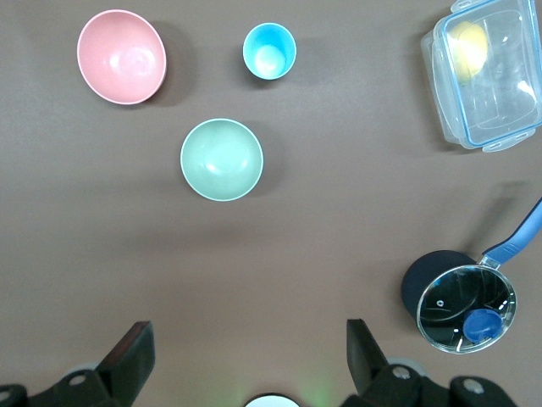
What's the camera depth reading for point (26, 153)? A rough figure will do.

around 59 cm

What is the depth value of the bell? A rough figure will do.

can't see any bell

Judging from the image, how far is the green bowl located at (222, 160) from point (357, 97)? A rough figure will do.

around 26 cm

